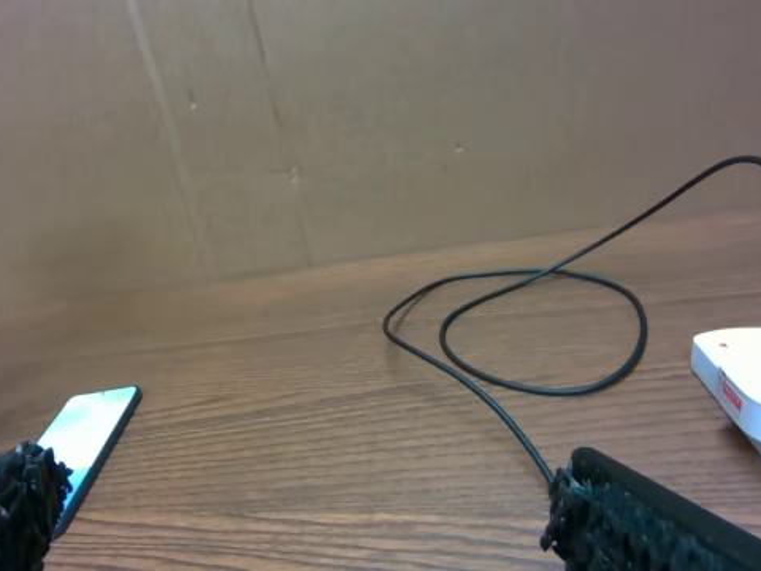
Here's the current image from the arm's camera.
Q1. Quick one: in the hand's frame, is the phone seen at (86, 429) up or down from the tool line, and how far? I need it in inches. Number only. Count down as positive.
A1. 8.7

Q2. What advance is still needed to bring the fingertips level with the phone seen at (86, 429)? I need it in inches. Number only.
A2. 10.6

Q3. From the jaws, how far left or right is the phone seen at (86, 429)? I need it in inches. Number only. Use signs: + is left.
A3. 7.7

